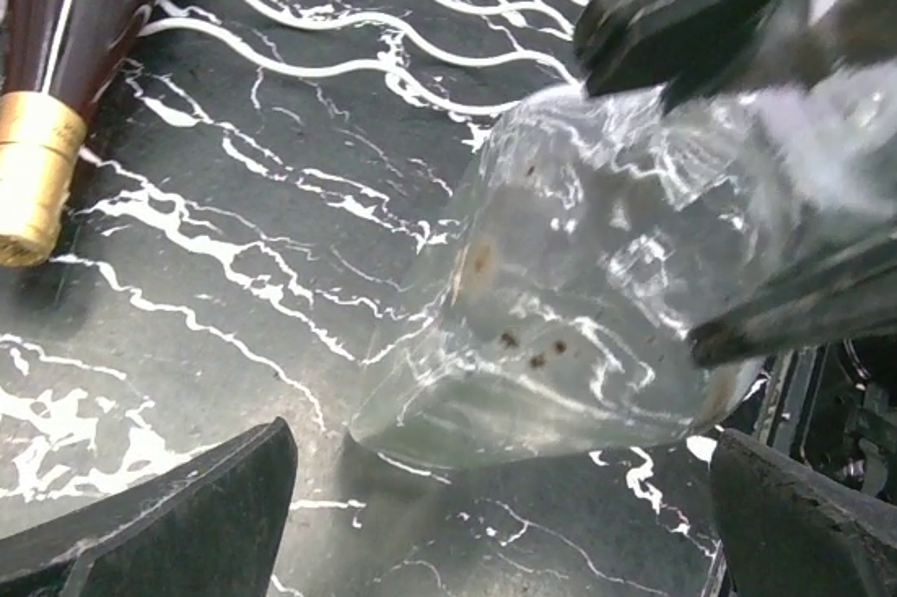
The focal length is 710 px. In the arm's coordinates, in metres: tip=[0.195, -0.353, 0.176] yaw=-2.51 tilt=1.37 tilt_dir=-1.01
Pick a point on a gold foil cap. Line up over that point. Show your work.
Gold foil cap: at (39, 127)
Where the gripper would land: (371, 579)
Offset right in the picture ≈ -0.150 m
Offset up in the picture ≈ 0.149 m
Picture right, in the arm's axes = (cos(yaw), sin(yaw)) = (cos(-2.51), sin(-2.51)) = (-0.807, -0.590)
Picture up, in the arm's axes = (-sin(yaw), cos(yaw)) = (0.590, -0.807)
Move = offset right × picture right + offset up × picture up = -0.150 × (-0.807, -0.590) + 0.149 × (0.590, -0.807) = (0.209, -0.032) m
Goal = tip + move = (0.195, -0.353) + (0.209, -0.032) = (0.404, -0.385) m
Distance to move = √(0.209² + (-0.032)²) = 0.211 m
Lined up already (within 0.02 m)? 0.211 ≥ 0.02, so no
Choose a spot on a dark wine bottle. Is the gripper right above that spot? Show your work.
Dark wine bottle: at (77, 4)
Where the gripper would land: (371, 579)
Offset right in the picture ≈ -0.152 m
Offset up in the picture ≈ 0.212 m
Picture right, in the arm's axes = (cos(yaw), sin(yaw)) = (cos(-2.51), sin(-2.51)) = (-0.807, -0.590)
Picture up, in the arm's axes = (-sin(yaw), cos(yaw)) = (0.590, -0.807)
Move = offset right × picture right + offset up × picture up = -0.152 × (-0.807, -0.590) + 0.212 × (0.590, -0.807) = (0.248, -0.081) m
Goal = tip + move = (0.195, -0.353) + (0.248, -0.081) = (0.443, -0.434) m
Distance to move = √(0.248² + (-0.081)²) = 0.261 m
Lined up (within 0.02 m)? 0.261 ≥ 0.02, so no
